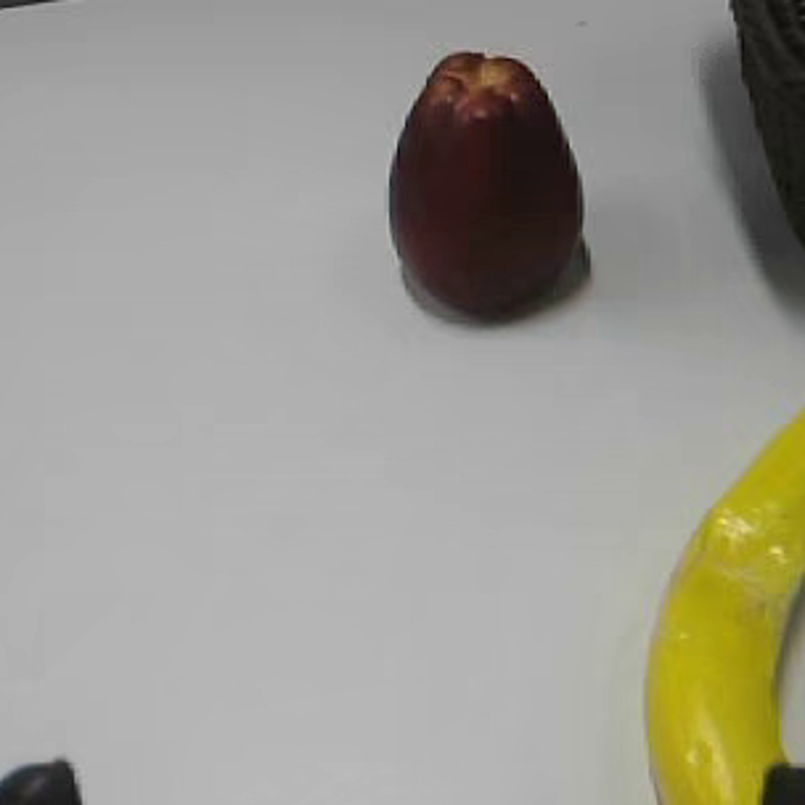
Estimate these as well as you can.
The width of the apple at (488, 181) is 66 millimeters.
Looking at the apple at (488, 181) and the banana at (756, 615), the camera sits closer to the banana.
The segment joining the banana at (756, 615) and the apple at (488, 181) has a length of 173 millimeters.
